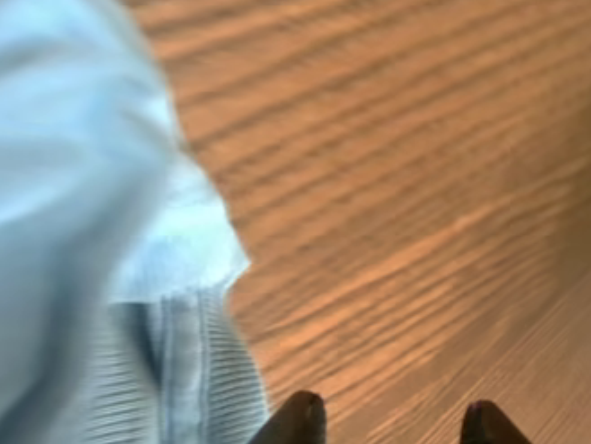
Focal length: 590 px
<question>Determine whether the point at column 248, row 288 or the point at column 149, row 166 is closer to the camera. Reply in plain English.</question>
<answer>Looking at the point at column 248, row 288 and the point at column 149, row 166, the camera sits closer to the point at column 149, row 166.</answer>
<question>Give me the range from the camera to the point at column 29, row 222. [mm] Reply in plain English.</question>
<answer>The range from the camera to the point at column 29, row 222 is 124 mm.</answer>
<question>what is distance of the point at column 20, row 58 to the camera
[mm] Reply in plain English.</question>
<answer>The camera is separated from the point at column 20, row 58 by 114 mm.</answer>
